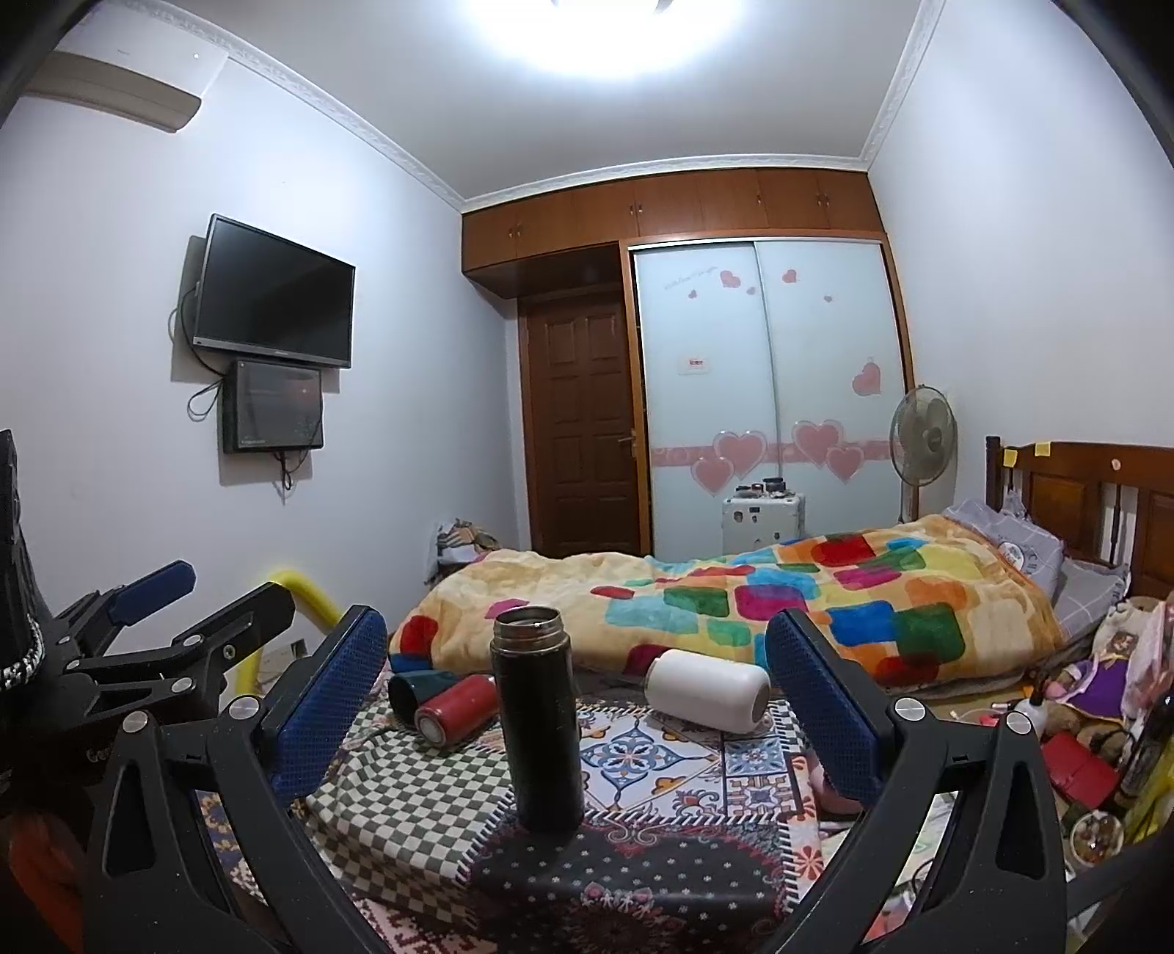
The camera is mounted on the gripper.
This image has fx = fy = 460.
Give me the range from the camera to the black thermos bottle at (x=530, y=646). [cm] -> It's 31.5 cm away.
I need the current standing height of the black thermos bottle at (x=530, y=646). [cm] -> It stands 20.7 cm high.
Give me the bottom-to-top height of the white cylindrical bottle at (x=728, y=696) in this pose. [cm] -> Its top is 8.0 cm up.
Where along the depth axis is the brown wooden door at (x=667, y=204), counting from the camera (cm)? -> It's about 219.1 cm away.
